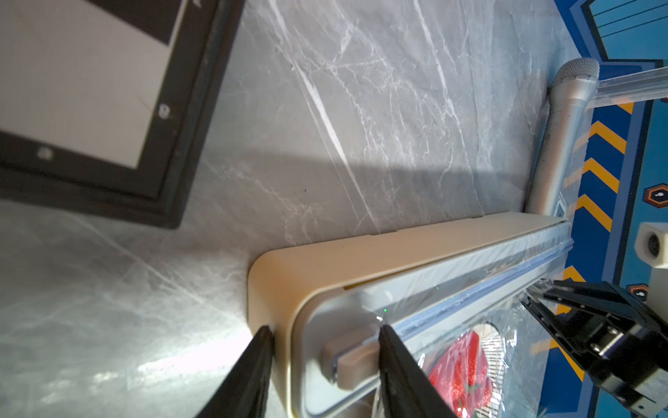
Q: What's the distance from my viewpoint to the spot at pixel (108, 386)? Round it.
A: Approximately 4 inches
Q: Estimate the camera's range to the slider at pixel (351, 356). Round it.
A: Approximately 3 inches
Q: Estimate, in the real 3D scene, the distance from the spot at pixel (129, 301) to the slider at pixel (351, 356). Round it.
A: Approximately 4 inches
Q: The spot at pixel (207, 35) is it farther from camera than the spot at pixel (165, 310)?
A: No
